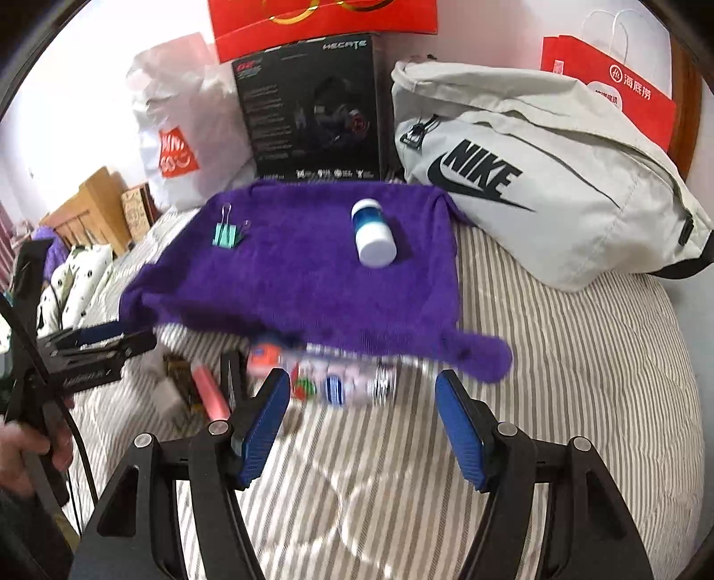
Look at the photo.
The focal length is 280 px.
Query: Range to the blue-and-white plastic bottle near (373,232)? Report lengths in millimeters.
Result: Approximately 247mm
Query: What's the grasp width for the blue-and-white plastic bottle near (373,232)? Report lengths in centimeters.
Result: Approximately 3.4cm
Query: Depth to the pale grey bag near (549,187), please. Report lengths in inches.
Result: Approximately 7.2in
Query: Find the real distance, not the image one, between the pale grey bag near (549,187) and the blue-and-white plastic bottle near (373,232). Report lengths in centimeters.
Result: Approximately 16.9cm
